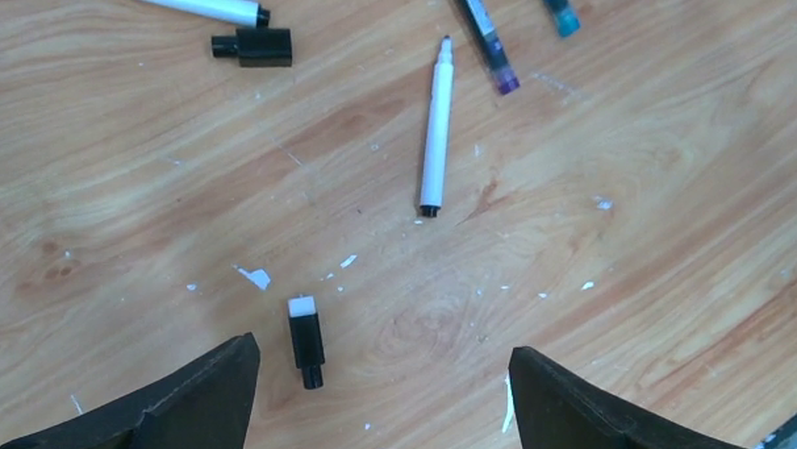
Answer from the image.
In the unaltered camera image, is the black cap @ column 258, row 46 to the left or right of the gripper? Left
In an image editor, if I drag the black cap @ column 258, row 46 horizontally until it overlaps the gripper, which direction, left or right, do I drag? Right
